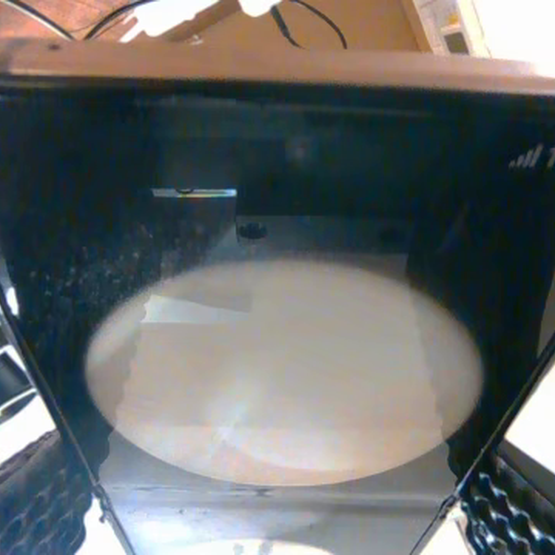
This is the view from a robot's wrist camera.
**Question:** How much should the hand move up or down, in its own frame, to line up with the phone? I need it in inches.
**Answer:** Up by 1.5 inches

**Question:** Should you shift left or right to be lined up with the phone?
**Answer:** Right

